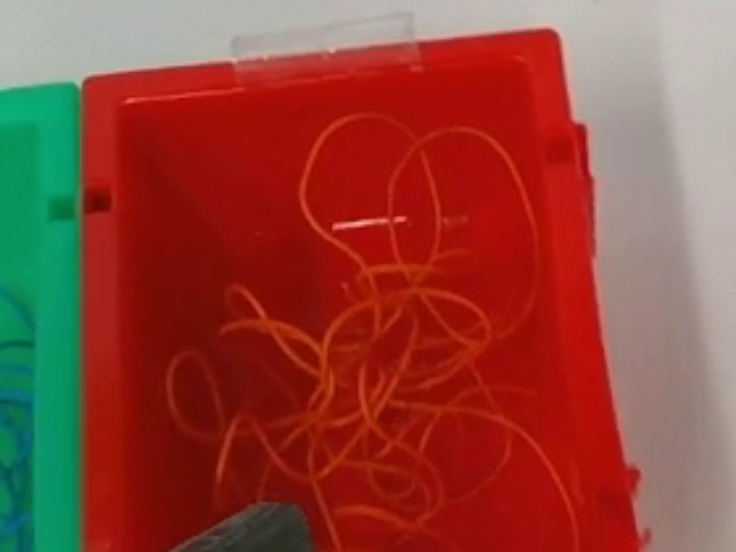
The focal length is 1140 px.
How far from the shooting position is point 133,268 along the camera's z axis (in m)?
0.296

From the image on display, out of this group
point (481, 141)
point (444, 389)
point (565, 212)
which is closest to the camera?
point (565, 212)

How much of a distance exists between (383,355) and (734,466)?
0.108m

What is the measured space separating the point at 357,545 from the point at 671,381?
0.103 meters

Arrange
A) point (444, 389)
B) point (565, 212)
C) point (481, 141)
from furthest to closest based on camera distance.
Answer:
point (444, 389)
point (481, 141)
point (565, 212)

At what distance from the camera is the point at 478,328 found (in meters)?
0.335

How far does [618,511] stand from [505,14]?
20.1cm

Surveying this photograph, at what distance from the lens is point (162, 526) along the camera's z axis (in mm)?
281

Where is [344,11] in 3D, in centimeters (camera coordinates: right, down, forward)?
(-0.5, -8.7, 40.3)

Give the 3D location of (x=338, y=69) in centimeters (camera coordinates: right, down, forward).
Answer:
(-0.5, -5.1, 29.9)

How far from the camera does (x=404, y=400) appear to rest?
0.333 m

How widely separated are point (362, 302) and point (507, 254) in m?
0.046

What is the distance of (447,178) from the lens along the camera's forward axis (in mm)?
319

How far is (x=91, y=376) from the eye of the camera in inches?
11.07

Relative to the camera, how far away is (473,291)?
1.098ft

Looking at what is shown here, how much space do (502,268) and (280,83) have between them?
0.080 meters

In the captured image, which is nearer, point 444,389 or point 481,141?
point 481,141

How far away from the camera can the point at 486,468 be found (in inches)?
12.91

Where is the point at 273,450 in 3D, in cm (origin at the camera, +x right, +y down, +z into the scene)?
(-2.5, 5.0, 33.6)

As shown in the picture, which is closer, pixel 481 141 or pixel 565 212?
pixel 565 212

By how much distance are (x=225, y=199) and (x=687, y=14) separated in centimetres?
16.4

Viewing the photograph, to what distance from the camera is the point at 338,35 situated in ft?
1.305
